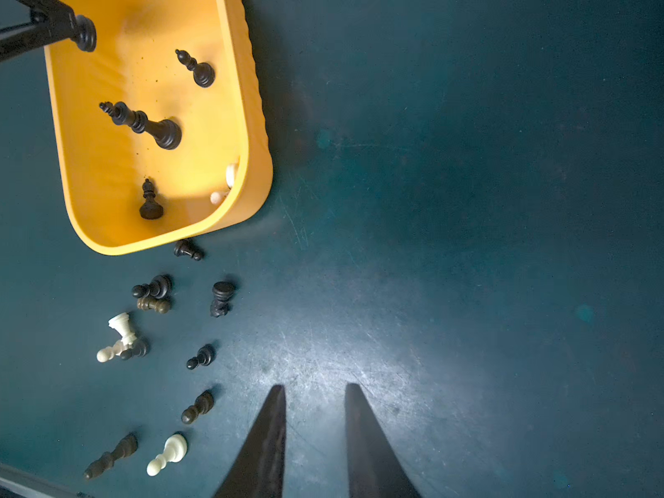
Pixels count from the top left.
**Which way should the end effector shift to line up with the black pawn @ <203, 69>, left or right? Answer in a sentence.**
In this image, the black pawn @ <203, 69> sits on the gripper's left.

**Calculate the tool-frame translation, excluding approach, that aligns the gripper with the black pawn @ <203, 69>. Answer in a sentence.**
The sideways and vertical offset from the gripper's axis to the black pawn @ <203, 69> is 9.4 cm to the left and 10.8 cm up.

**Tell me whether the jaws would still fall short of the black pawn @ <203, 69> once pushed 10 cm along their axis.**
Yes.

